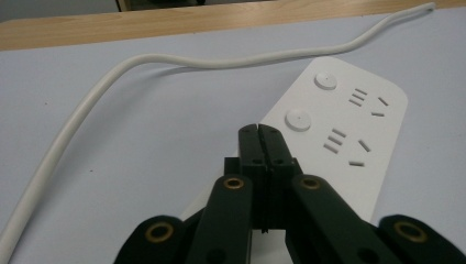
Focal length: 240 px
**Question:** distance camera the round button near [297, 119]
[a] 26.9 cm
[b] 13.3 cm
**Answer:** [b]

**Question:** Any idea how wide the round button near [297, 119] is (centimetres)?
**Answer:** 1.5 cm

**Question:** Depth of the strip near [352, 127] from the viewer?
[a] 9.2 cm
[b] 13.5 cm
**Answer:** [b]

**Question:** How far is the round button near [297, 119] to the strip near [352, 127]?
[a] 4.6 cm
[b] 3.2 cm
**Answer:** [b]

